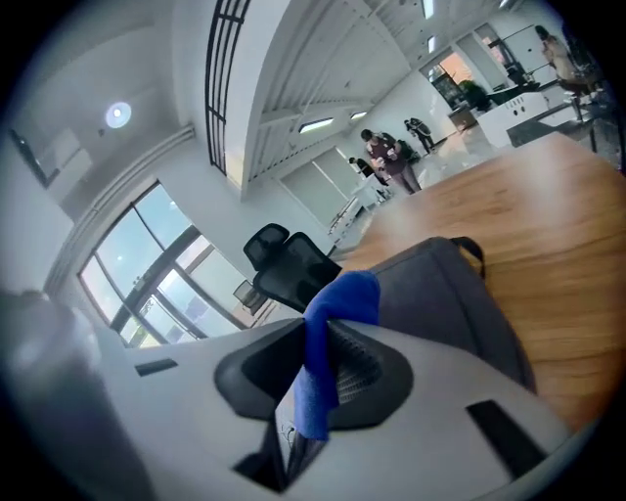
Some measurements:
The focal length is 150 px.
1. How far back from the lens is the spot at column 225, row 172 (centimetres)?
312.1
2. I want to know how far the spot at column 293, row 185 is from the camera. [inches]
164.2
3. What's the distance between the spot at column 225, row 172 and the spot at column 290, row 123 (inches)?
76.7
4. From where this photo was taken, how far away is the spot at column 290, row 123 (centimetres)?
244.7
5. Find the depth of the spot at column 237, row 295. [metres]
3.081
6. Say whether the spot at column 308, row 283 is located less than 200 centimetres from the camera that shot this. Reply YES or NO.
YES
